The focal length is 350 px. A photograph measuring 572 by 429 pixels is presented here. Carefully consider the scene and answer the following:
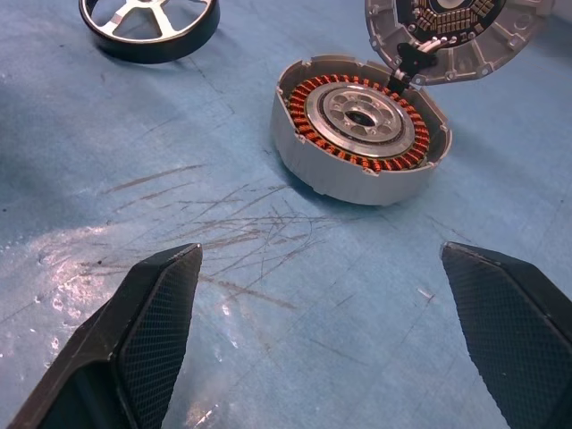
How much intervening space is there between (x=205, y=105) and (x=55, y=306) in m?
0.139

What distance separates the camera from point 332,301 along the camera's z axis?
16.1cm

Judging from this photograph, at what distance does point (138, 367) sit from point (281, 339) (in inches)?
3.54

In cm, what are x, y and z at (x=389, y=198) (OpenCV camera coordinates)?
(5.7, -0.8, 18.4)

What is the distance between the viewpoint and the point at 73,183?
16.8 cm

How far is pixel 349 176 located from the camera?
0.557 ft

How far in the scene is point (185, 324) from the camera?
9.0 cm

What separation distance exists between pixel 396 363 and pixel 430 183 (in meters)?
0.117

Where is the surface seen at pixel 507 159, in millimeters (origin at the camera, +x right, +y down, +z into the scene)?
(162, -38, 250)

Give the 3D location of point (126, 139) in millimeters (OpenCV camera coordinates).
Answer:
(-83, -40, 190)

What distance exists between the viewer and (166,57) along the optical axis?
0.715 feet

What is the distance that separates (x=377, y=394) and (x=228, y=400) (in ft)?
0.196

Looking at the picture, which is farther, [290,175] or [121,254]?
[290,175]

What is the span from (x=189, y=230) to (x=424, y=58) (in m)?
0.161

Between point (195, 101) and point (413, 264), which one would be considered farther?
point (195, 101)

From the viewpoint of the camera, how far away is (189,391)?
13.0cm

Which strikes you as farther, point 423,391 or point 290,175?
point 290,175

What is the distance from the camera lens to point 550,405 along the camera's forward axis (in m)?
0.063

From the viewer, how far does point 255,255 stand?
16.6 cm

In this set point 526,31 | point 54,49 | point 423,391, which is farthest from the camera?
point 54,49

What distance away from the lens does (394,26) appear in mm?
200

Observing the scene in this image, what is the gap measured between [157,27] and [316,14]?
6.20 inches

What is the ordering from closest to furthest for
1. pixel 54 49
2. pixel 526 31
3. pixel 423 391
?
pixel 423 391, pixel 526 31, pixel 54 49
